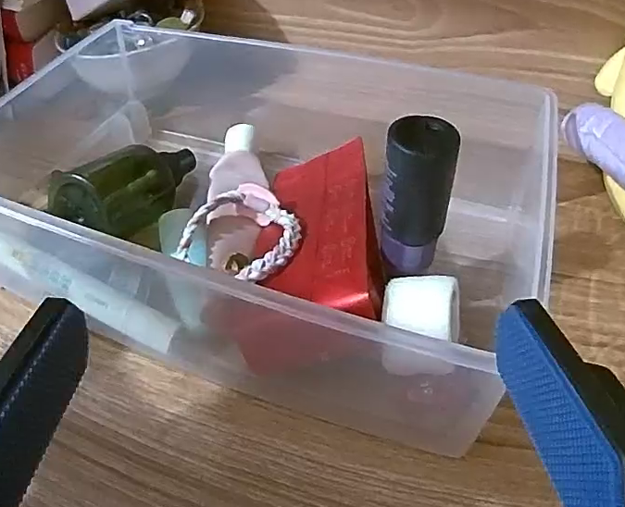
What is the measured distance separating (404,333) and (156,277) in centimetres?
8.1

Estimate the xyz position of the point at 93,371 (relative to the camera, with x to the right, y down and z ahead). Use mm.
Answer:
(-95, 54, 236)

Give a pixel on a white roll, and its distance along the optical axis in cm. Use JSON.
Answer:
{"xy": [419, 304], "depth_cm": 20.6}

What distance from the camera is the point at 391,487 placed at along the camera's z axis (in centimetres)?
20.0

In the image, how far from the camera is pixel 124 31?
311 mm

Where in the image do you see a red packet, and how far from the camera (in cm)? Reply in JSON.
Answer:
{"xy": [334, 228], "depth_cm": 24.2}

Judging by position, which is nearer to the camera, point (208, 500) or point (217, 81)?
point (208, 500)

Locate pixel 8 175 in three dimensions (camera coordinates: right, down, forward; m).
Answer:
(-0.154, -0.035, 0.260)

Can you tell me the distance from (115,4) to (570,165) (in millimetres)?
320

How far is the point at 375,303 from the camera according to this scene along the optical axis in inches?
8.31

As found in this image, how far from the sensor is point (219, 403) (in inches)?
8.94

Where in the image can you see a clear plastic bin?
(519, 191)

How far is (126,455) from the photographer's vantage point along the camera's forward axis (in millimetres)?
208

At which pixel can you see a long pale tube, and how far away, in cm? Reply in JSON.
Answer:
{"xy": [86, 284], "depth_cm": 21.4}

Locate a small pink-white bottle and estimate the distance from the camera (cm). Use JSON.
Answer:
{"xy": [234, 164], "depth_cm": 30.4}

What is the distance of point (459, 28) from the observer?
35.5 centimetres

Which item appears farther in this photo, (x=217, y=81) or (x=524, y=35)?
(x=524, y=35)

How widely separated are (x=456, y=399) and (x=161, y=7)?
32.7cm

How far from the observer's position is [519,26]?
340 mm

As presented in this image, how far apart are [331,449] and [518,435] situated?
0.073m

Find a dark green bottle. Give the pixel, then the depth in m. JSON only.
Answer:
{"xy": [114, 187], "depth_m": 0.256}

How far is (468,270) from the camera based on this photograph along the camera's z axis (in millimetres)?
275

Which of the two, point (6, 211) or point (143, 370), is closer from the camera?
point (6, 211)
